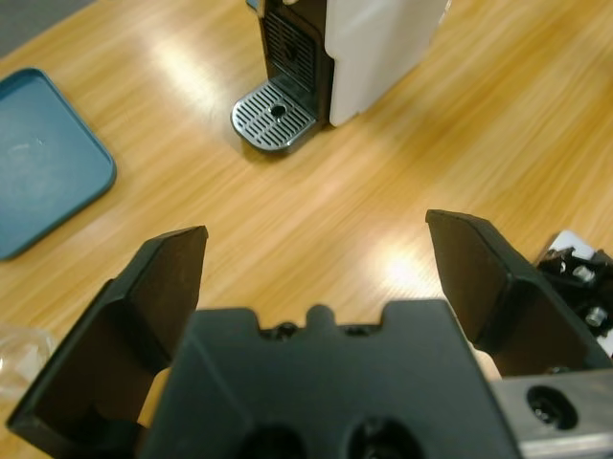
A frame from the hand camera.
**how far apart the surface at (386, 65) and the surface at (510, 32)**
26.2 centimetres.

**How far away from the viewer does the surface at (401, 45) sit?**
31.4 centimetres.

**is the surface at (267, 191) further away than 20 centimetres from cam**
Yes.

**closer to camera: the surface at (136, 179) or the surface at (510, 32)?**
The surface at (136, 179).

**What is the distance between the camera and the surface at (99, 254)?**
29.7 centimetres.

